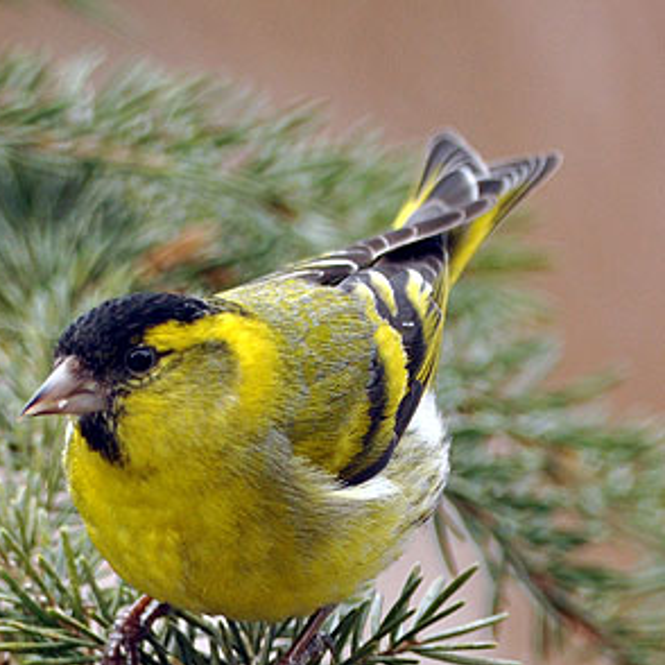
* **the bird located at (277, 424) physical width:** 56 millimeters
